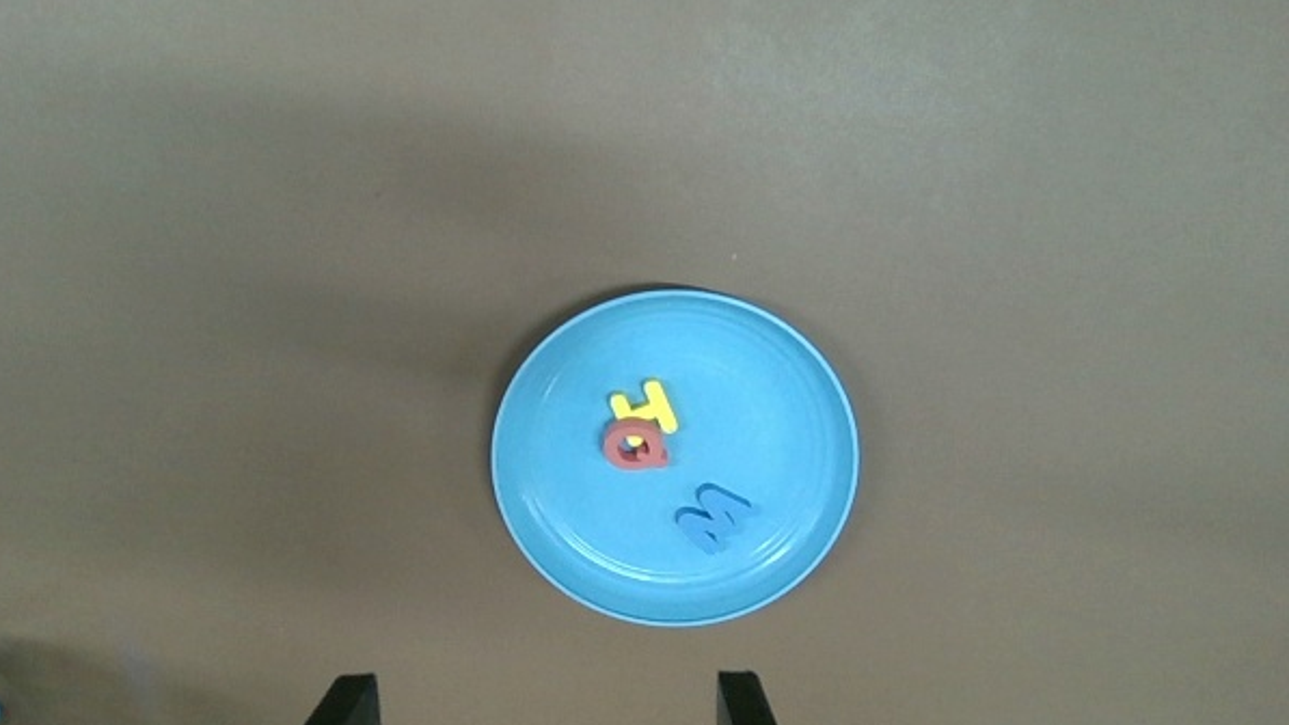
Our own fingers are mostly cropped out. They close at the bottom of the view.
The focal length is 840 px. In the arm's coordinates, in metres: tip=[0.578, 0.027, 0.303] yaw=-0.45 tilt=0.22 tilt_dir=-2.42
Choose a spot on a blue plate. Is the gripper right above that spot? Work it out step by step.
Blue plate: at (692, 540)
Where the gripper would land: (624, 334)
Error right in the picture ≈ 0.038 m
Error up in the picture ≈ -0.123 m
Picture right, in the arm's axes = (cos(yaw), sin(yaw)) = (cos(-0.45), sin(-0.45)) = (0.900, -0.435)
Picture up, in the arm's axes = (-sin(yaw), cos(yaw)) = (0.435, 0.900)
Move = error right · picture right + error up · picture up = 0.038 · (0.900, -0.435) + (-0.123) · (0.435, 0.900) = (-0.019, -0.127) m
New position = tip + move = (0.578, 0.027) + (-0.019, -0.127) = (0.559, -0.100) m
Length of the move = √((-0.019)² + (-0.127)²) = 0.128 m
Lined up (within 0.02 m)? 0.128 ≥ 0.02, so no
